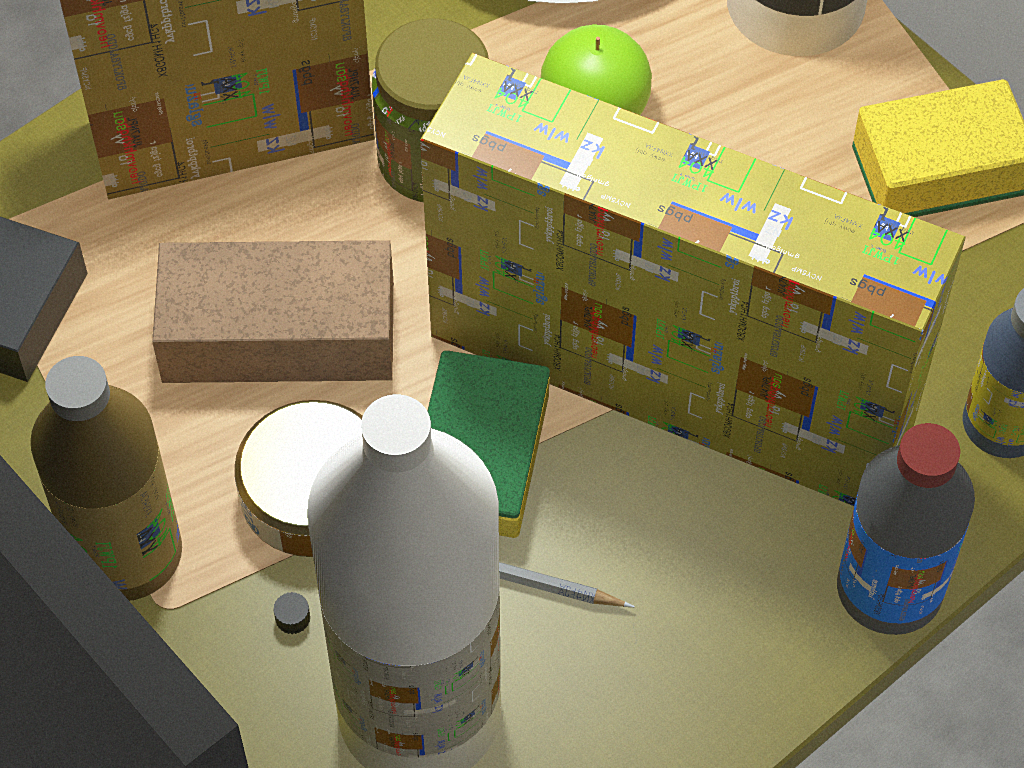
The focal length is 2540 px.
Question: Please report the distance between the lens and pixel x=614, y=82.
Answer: ~4.9 ft

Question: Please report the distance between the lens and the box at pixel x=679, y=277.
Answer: ~4.3 ft

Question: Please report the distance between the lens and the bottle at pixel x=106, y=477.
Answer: ~4.2 ft

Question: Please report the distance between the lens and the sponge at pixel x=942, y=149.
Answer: ~4.9 ft

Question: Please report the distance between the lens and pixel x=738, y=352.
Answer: ~4.4 ft

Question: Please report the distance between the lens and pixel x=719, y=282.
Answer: ~4.3 ft

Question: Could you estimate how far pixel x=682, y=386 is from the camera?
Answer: ~4.6 ft

